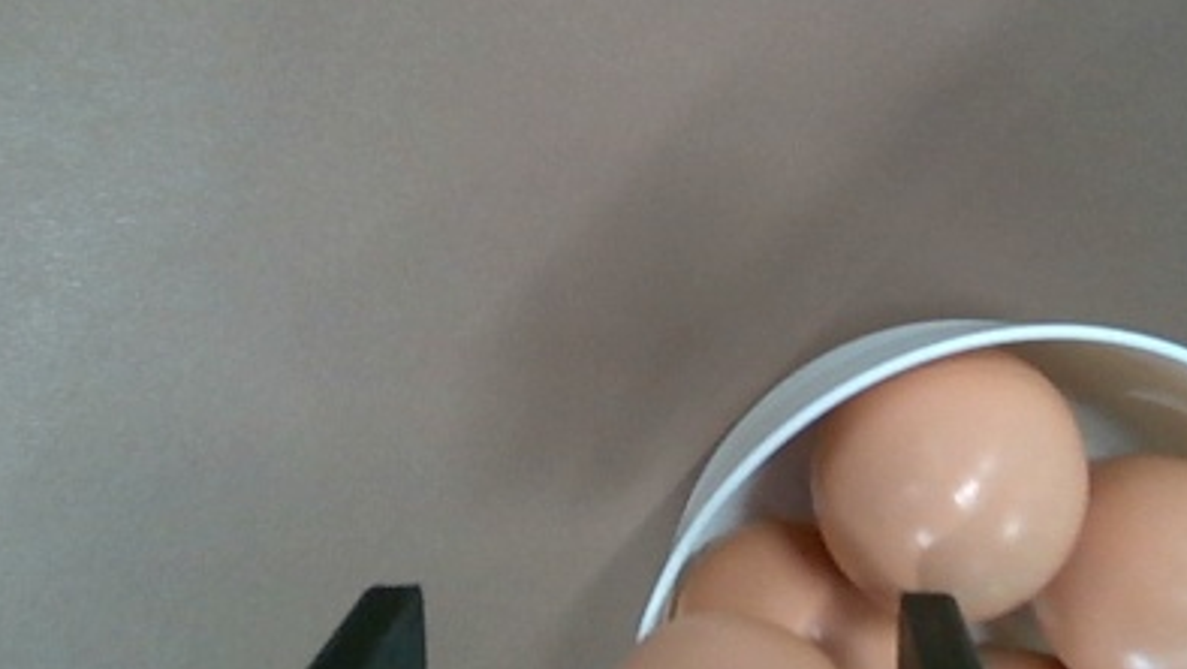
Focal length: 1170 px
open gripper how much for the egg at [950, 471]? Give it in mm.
41 millimetres
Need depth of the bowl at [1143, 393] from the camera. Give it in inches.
7.7 inches
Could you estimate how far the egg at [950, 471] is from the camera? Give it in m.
0.166 metres
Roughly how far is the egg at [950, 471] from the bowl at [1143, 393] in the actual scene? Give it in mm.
47 millimetres
